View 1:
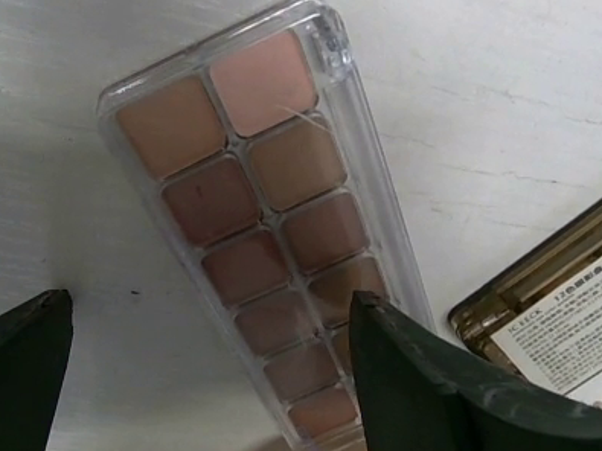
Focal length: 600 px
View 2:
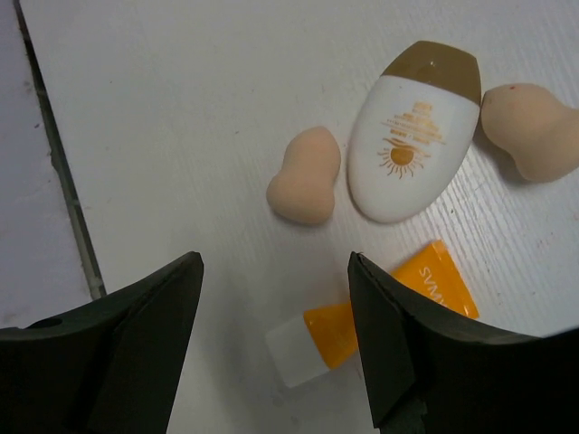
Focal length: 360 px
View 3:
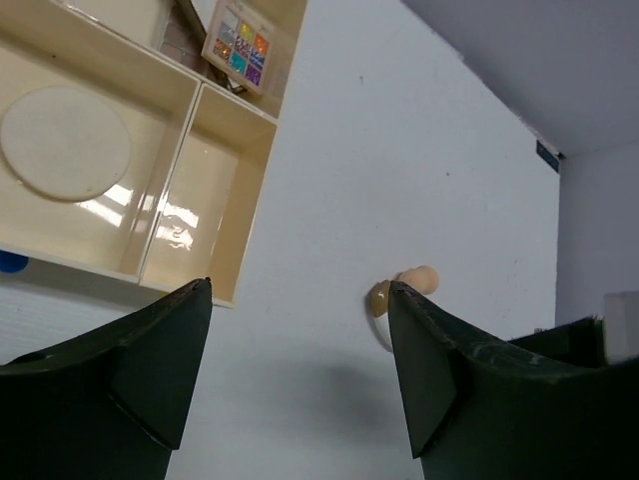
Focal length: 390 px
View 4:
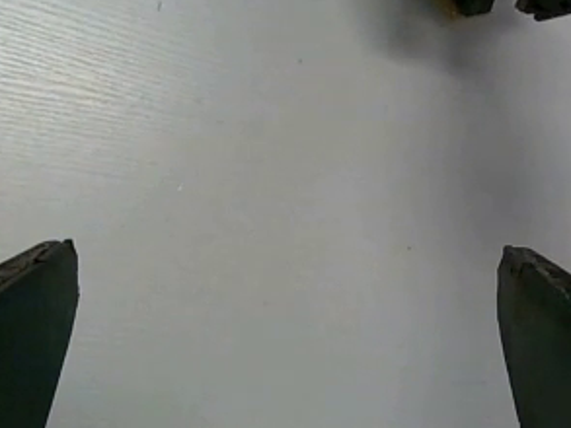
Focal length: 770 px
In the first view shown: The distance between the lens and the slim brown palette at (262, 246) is 14.8 cm.
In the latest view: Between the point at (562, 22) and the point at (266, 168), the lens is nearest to the point at (266, 168).
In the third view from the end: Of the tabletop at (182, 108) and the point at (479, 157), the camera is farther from the tabletop at (182, 108).
